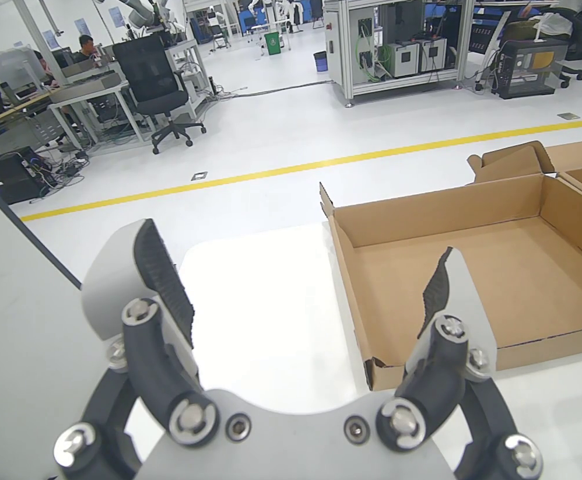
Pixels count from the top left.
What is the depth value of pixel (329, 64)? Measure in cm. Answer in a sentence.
The z-distance from the camera to pixel (329, 64) is 309.7 centimeters.
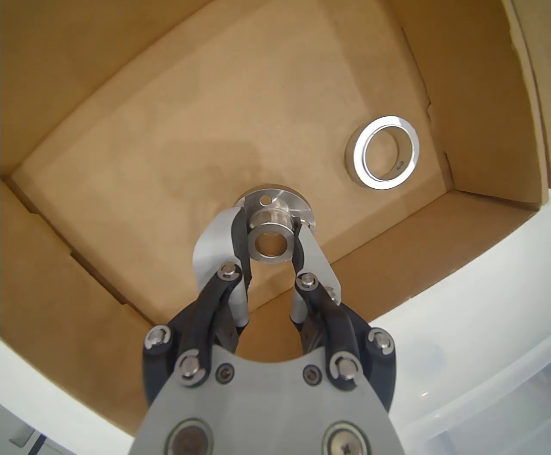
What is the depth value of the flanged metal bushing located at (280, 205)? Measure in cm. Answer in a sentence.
The z-distance from the camera to the flanged metal bushing located at (280, 205) is 13.8 centimeters.
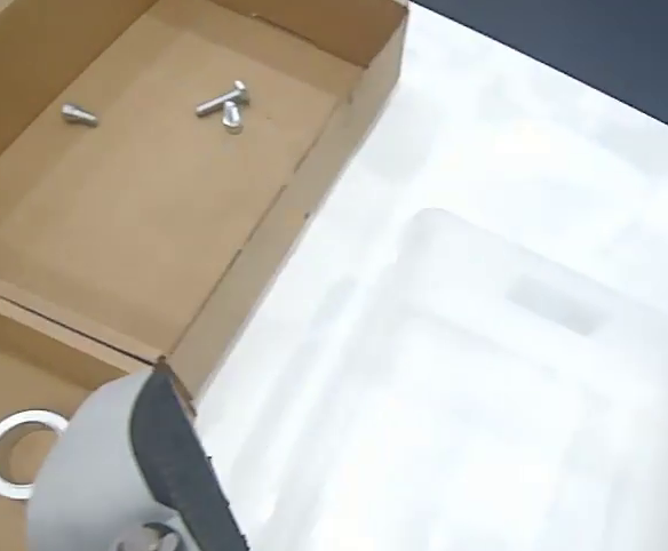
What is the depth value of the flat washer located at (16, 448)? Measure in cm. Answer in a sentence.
The z-distance from the camera to the flat washer located at (16, 448) is 32.6 centimeters.
